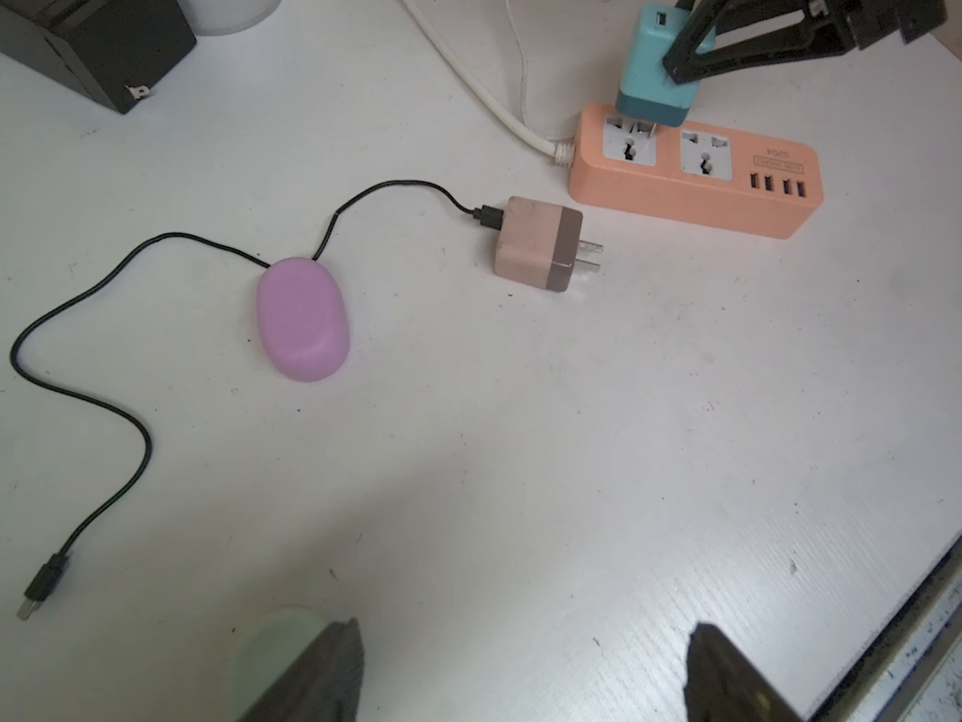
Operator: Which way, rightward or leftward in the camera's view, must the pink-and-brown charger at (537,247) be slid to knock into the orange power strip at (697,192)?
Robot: rightward
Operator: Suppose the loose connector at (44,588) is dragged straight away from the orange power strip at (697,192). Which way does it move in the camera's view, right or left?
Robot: left
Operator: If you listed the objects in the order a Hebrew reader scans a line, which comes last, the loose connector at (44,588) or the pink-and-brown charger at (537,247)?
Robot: the loose connector
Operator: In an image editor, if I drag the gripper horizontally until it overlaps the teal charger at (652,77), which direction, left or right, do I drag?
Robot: right
